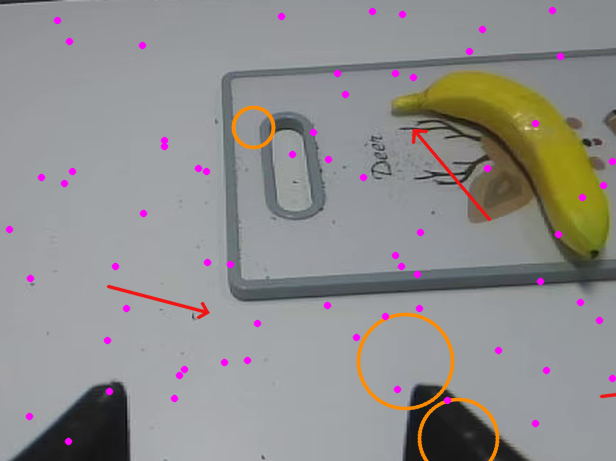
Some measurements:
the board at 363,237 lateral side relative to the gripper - Right.
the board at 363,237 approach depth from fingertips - 31.5 cm.
